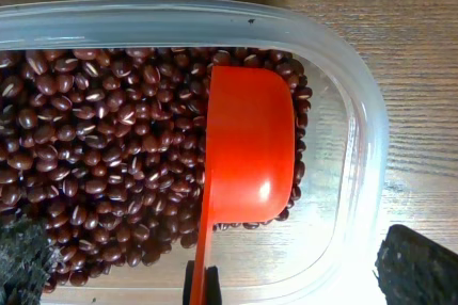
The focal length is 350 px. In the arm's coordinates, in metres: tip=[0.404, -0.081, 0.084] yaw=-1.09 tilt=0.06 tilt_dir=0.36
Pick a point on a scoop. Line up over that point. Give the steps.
Scoop: pixel (249, 138)
Where the gripper would land: (218, 194)
Error right in the image ~ 0.010 m
Error up in the image ~ 0.019 m
Image right, in the arm's axes = (cos(yaw), sin(yaw)) = (cos(-1.09), sin(-1.09)) = (0.462, -0.887)
Image up, in the arm's axes = (-sin(yaw), cos(yaw)) = (0.887, 0.462)
Move = error right * image right + error up * image up = 0.010 * (0.462, -0.887) + 0.019 * (0.887, 0.462) = (0.021, 0.000) m
Target = tip + move = (0.404, -0.081) + (0.021, 0.000) = (0.425, -0.081) m
Distance to move = sqrt(0.021**2 + 0.000**2) = 0.021 m
Lined up to begin with (within 0.02 m)? 0.021 >= 0.02, so no
